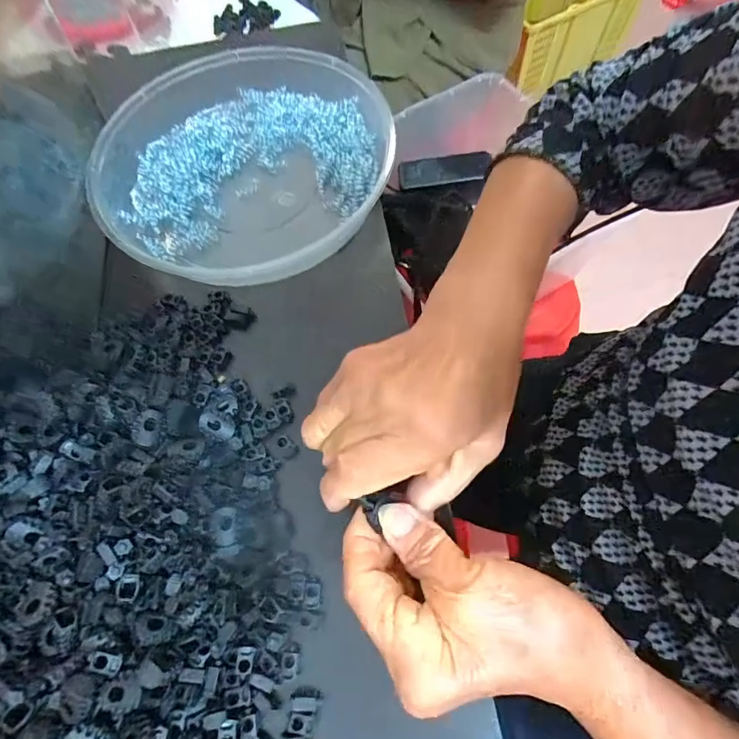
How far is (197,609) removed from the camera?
0.746 ft

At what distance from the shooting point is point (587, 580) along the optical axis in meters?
0.280

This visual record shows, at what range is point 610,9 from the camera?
4.319ft

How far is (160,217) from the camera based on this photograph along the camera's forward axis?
356 millimetres

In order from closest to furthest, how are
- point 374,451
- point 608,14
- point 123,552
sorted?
point 374,451
point 123,552
point 608,14

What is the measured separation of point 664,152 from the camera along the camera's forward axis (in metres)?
0.243

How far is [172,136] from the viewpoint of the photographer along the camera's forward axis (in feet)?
1.275

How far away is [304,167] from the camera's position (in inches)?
14.62

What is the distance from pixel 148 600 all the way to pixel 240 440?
9.5cm

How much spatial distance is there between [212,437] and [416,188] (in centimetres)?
47.5

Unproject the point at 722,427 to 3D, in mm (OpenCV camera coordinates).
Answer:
(171, 28, 208)

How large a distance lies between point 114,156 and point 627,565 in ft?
1.675

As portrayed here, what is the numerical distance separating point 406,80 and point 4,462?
73.7 cm

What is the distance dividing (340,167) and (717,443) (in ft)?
1.025

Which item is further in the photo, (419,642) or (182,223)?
(182,223)

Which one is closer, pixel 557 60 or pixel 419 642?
pixel 419 642

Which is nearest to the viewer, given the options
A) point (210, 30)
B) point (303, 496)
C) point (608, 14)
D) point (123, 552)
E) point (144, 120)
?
point (123, 552)

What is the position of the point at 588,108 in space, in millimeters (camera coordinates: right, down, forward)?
(133, -158, 266)

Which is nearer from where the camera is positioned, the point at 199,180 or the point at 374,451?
the point at 374,451

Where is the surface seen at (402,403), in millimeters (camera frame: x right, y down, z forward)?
(14, 15, 187)

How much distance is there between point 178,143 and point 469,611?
0.413 meters

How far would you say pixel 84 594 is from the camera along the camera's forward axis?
233 mm

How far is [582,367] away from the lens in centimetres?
37.0
